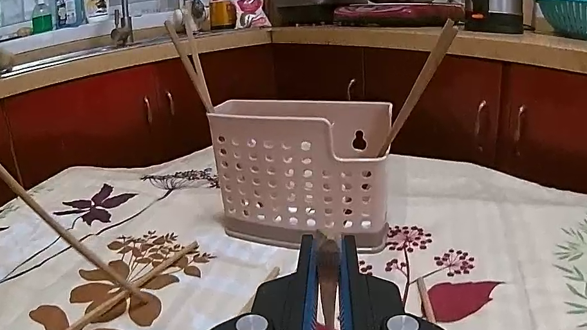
(1) Looking at the pink holder at x=294, y=168, how wide is it?
Solution: Around 7.0 inches
(2) Please report the distance between the lens and the wooden stick at x=448, y=32.
Solution: Around 12.6 inches
(3) What distance separates the pink holder at x=294, y=168 from the camera?
Solution: Around 15.2 inches
